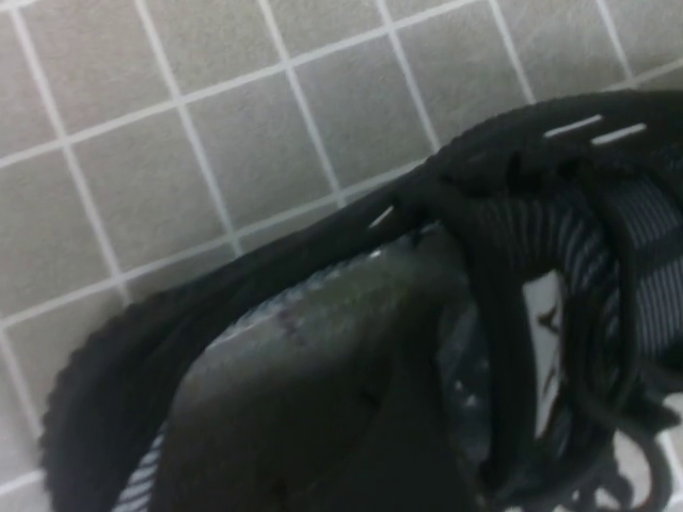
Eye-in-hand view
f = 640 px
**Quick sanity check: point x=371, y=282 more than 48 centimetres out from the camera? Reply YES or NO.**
NO

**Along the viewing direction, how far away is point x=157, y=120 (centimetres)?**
20.8 centimetres

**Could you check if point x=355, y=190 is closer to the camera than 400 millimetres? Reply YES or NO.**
YES

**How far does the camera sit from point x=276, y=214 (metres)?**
0.211 metres

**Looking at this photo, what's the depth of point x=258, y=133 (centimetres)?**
21.2 centimetres

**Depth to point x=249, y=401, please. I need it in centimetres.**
20.0 centimetres

